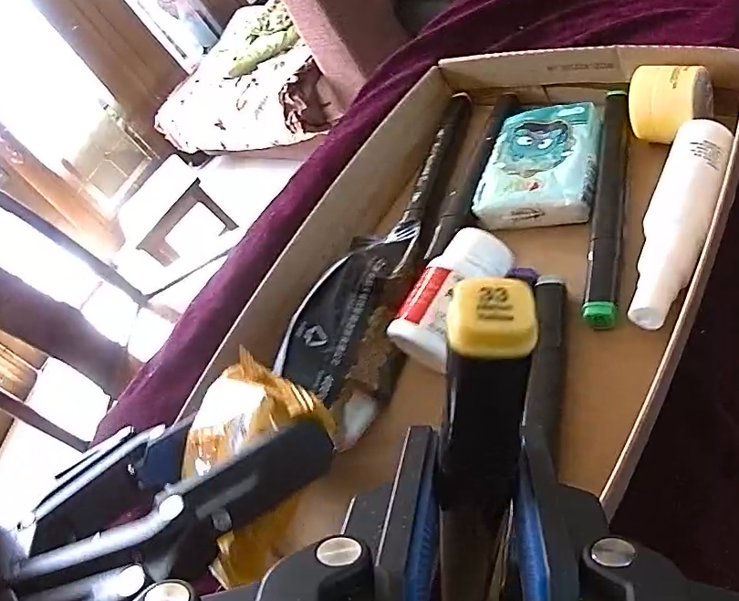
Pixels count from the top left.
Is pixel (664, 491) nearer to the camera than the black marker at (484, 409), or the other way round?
the black marker at (484, 409)
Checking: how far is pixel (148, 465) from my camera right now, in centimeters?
18.5 centimeters
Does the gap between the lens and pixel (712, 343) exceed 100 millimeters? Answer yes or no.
yes
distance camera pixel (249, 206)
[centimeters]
215.4 centimeters
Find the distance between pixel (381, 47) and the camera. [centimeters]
134.8 centimeters
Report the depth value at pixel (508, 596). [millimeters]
156 millimeters
